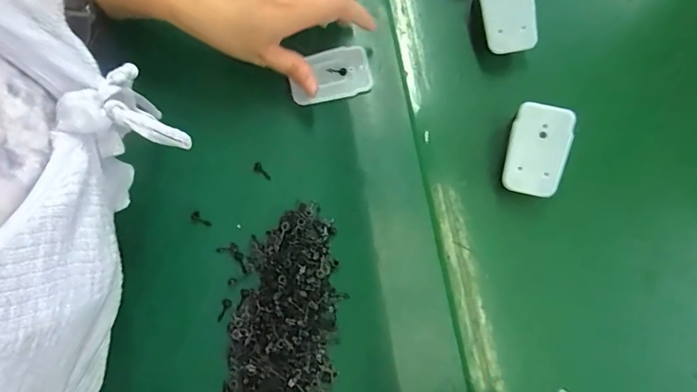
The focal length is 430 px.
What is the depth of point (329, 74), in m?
0.36
